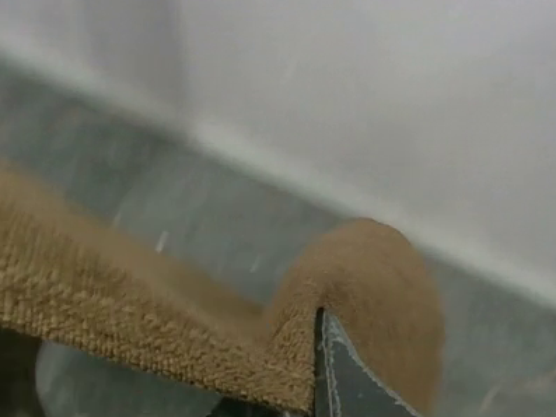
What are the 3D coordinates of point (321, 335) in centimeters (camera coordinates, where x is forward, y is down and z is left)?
(12.5, 2.6, -0.9)

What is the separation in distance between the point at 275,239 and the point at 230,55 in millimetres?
205

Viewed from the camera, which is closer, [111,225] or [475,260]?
[111,225]

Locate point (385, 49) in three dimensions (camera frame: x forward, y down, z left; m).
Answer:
(0.595, -0.153, -0.106)

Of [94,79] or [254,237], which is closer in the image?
[254,237]

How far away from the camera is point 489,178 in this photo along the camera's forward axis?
63.2 centimetres

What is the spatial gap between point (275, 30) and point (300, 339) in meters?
0.55

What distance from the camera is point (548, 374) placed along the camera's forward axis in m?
0.60

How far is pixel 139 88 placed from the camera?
75.1 cm

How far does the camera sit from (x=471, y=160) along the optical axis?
628 millimetres

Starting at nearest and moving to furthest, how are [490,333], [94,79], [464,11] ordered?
[464,11]
[490,333]
[94,79]

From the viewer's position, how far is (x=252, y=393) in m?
0.09

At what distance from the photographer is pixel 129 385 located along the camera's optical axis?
515mm

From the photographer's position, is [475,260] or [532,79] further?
[475,260]

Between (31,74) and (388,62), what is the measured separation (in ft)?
1.42

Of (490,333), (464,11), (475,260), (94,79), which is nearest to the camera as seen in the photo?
(464,11)

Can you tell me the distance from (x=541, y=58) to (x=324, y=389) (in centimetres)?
52.6

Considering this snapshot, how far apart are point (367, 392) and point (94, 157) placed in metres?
0.64

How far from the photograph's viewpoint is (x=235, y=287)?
0.60 m

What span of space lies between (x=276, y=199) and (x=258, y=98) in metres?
0.11

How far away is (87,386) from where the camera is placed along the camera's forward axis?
1.666ft

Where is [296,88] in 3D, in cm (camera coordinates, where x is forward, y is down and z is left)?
(66.3, -12.7, -2.1)

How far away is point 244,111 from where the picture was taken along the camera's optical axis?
0.71 m
